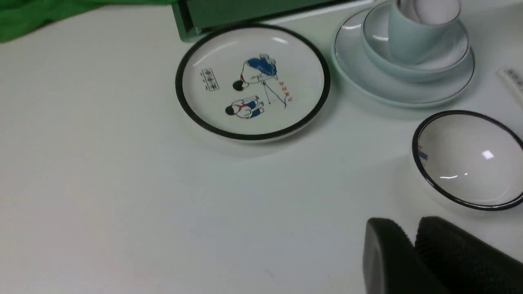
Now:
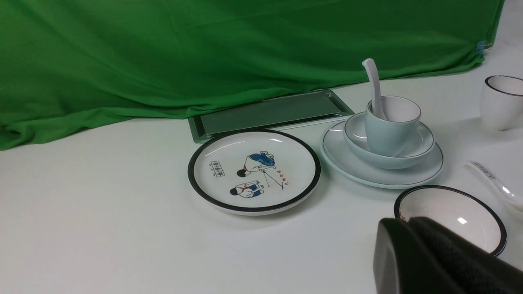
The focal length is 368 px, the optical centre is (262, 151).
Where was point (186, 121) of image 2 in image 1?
[170, 8]
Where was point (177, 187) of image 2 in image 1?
[165, 103]
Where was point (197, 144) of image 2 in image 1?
[185, 44]
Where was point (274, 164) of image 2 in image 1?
[276, 73]
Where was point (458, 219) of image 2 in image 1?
[483, 152]
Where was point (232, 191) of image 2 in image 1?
[228, 110]
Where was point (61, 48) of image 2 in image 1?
out of view
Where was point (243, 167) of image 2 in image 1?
[240, 77]
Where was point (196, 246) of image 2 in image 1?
[190, 177]
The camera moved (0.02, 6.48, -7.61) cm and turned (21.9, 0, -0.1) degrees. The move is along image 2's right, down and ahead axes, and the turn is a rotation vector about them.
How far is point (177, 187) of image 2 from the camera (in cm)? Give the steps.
Match in image 1: (165, 103)
Lens distortion: small
Without the rotation = (165, 103) rotated by (-21.9, 0, 0.1) degrees = (163, 246)
Disparity in y = 246 − 187 = 59 px
Pixels from centre = 246 − 151 = 95 px
Depth = (focal length × move down − pixels from centre × move ahead) / disparity = (368 × 6.48 − 95 × (-7.61)) / 59 = (2384.64 − (-722.95)) / 59 = 3107.59 / 59 = 52.7 cm
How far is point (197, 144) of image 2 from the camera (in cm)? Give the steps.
Match in image 1: (185, 44)
Lens distortion: small
Without the rotation = (185, 44) rotated by (-21.9, 0, 0.1) degrees = (188, 188)
Disparity in y = 188 − 144 = 44 px
Pixels from centre = 188 − 151 = 37 px
Depth = (focal length × move down − pixels from centre × move ahead) / disparity = (368 × 6.48 − 37 × (-7.61)) / 44 = (2384.64 − (-281.57)) / 44 = 2666.21 / 44 = 60.6 cm
